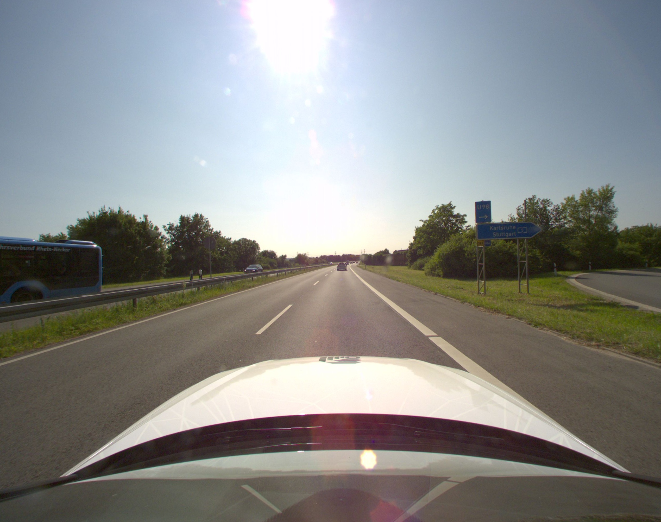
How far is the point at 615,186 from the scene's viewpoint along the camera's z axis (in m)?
34.0

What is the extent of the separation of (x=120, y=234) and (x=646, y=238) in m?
80.5

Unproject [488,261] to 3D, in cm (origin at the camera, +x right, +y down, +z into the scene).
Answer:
(1260, 8, 1989)

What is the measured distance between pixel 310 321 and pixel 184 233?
5259 centimetres

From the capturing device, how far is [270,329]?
5868 millimetres

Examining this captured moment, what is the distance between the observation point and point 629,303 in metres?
8.07

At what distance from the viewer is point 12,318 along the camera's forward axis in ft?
17.8

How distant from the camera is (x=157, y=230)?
39062mm

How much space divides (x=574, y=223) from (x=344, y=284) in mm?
39898

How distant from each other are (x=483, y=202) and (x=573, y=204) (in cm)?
3988

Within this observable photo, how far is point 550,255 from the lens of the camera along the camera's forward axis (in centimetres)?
2966

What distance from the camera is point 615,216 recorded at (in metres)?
34.4

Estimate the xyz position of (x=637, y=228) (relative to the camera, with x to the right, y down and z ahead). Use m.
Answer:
(53.59, -5.64, 42.81)

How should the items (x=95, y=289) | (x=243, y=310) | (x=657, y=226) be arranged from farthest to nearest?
(x=657, y=226), (x=95, y=289), (x=243, y=310)

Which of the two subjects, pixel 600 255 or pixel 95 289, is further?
pixel 600 255

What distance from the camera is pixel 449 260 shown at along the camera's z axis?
22.4 meters

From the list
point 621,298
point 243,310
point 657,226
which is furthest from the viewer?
point 657,226

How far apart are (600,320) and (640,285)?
572 inches

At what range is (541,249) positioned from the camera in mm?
30339

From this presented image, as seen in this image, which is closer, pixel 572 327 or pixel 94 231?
pixel 572 327

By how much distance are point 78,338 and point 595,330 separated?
10.8 metres

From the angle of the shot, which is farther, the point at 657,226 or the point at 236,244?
the point at 236,244

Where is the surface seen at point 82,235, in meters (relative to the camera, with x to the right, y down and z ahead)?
(-32.21, -3.30, 33.56)
